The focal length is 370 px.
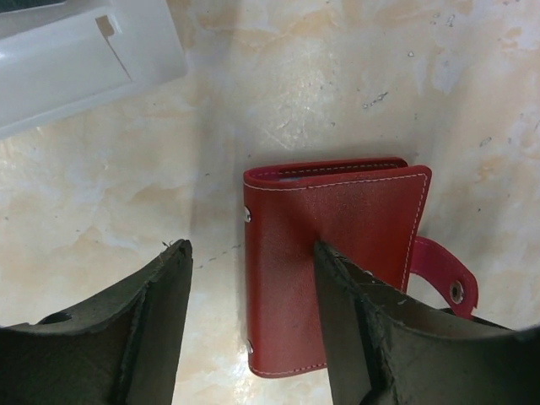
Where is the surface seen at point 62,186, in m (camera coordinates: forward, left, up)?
(0.134, 0.079, 0.006)

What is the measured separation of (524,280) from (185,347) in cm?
19.9

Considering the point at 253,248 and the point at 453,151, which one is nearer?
the point at 253,248

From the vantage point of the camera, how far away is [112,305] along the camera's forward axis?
82 mm

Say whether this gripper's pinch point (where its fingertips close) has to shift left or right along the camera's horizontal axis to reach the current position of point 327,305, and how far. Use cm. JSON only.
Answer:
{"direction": "right", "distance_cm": 2.7}

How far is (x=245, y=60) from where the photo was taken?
132 mm

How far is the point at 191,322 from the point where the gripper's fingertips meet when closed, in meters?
0.057

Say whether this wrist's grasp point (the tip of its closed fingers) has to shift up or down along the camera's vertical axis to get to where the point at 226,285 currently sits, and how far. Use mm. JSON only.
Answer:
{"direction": "down", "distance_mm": 20}

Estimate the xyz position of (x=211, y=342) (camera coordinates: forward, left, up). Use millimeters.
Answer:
(184, 30, -71)

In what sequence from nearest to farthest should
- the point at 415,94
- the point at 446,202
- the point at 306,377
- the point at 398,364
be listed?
the point at 398,364, the point at 415,94, the point at 446,202, the point at 306,377

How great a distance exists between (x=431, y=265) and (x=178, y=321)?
0.121 metres

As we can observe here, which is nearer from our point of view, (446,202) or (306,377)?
(446,202)

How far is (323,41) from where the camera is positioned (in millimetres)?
136

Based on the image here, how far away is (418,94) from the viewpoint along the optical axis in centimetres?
15.5

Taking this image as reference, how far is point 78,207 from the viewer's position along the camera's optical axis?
139 mm

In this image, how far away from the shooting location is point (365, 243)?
6.25 inches

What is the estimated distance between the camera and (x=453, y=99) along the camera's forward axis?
160 millimetres

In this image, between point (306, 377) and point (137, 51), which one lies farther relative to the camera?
point (306, 377)

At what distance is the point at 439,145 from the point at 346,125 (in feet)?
0.156

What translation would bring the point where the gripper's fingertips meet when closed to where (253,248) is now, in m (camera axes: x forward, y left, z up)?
(0.000, -0.001, 0.001)

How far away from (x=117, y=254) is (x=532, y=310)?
0.249 m

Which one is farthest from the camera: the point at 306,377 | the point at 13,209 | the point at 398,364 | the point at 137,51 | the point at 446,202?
the point at 306,377

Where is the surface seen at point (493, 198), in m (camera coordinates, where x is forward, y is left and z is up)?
(0.188, -0.112, 0.002)

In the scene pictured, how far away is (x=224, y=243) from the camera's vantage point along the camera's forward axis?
162 millimetres

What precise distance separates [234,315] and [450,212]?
11.9cm

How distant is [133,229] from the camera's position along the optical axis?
0.488 feet
